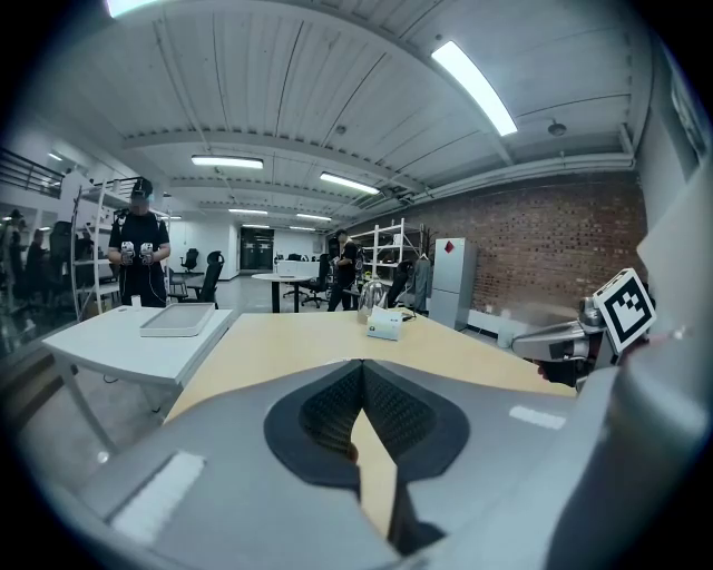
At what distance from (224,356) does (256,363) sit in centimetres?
11.4

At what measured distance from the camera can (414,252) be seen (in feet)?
12.581

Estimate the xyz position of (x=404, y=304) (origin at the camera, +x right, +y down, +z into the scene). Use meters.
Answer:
(0.985, 0.510, 3.529)

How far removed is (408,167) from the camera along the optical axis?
271.6cm

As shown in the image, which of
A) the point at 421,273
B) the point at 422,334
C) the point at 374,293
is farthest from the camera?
the point at 421,273

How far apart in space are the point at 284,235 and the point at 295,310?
122.46 inches

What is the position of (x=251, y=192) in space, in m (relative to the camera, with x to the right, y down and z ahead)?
(-2.862, -2.363, 3.704)

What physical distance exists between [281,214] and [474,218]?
16.817ft

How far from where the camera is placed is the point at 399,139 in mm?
1981

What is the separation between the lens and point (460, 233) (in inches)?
111.28

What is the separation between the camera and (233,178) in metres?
2.964

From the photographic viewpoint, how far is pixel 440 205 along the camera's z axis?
124.43 inches

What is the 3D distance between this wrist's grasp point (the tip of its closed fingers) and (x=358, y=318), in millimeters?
731

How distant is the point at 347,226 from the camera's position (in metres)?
5.582

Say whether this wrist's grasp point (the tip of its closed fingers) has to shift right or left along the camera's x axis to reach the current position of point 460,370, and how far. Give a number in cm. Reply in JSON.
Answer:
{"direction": "right", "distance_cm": 30.0}

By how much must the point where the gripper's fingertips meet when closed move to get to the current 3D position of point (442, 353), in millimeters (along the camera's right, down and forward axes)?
(290, 206, 425)

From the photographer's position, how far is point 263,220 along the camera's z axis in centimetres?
471.4

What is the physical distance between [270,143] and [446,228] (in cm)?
339.7

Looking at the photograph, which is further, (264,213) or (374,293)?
(264,213)

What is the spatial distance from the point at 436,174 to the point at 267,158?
3179 mm

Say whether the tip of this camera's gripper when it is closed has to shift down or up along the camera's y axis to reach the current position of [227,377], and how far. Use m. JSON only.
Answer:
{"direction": "down", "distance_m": 0.191}

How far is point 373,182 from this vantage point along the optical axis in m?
3.405

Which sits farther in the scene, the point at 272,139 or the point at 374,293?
the point at 272,139

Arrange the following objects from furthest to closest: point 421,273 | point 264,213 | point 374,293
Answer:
point 264,213 > point 421,273 > point 374,293

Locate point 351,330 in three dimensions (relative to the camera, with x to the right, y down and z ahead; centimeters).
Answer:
(-3.4, 21.7, 71.9)

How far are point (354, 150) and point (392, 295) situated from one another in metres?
2.416

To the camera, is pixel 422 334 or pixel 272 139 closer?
pixel 422 334
